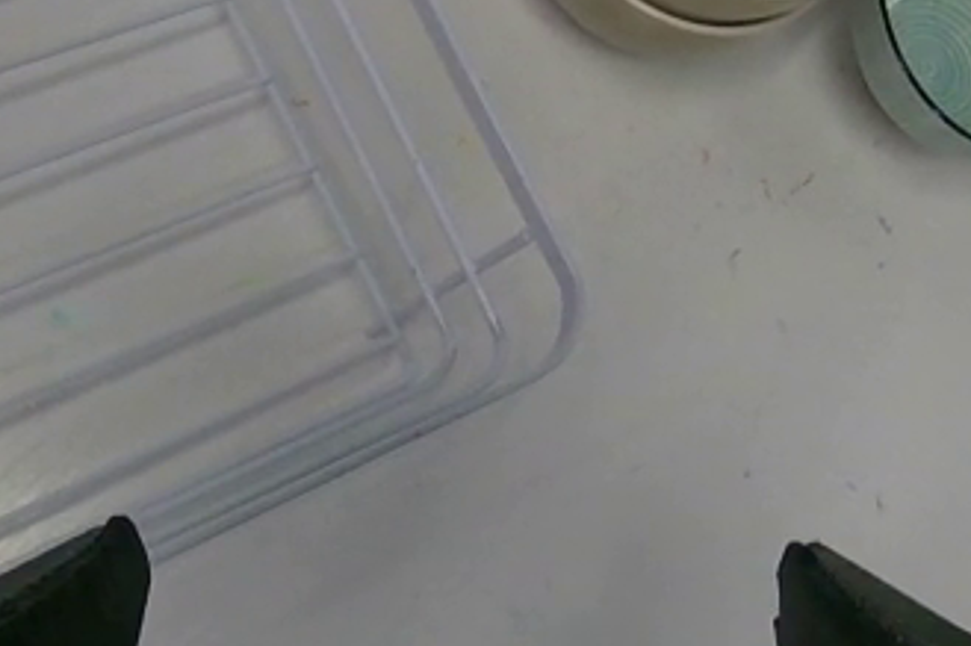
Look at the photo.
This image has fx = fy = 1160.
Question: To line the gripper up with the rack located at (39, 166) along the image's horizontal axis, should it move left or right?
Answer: left

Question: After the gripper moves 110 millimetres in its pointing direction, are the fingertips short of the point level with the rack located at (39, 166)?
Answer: yes

